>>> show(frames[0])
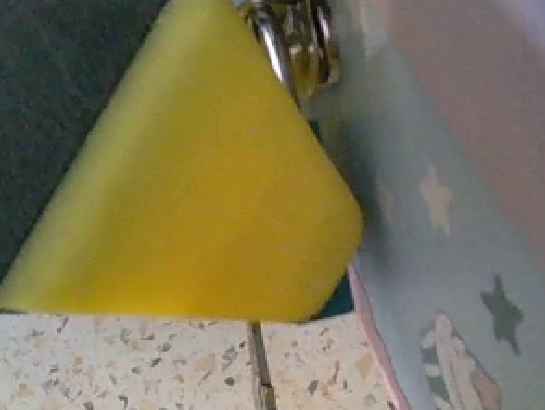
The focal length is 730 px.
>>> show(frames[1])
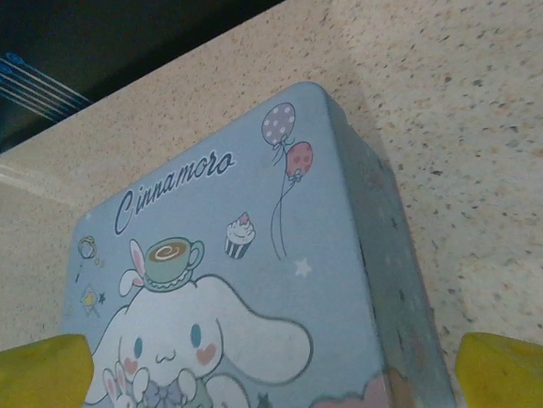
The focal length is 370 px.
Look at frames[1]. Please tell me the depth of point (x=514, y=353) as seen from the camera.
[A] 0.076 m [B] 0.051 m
A
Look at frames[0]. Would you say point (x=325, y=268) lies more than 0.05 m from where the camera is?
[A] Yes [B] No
A
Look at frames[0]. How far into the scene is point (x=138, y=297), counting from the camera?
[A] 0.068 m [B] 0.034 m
A
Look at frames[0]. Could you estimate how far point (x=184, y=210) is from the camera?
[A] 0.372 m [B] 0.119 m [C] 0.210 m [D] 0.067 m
D
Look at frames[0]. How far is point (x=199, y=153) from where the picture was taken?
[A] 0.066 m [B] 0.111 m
A
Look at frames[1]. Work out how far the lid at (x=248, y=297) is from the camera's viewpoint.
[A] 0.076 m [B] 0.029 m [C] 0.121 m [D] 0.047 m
C
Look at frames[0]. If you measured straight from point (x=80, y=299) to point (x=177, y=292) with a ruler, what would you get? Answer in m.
0.010 m.
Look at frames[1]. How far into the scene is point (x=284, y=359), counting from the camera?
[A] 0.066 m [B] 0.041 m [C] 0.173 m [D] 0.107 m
D
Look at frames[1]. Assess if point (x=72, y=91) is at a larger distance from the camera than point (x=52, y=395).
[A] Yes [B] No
A
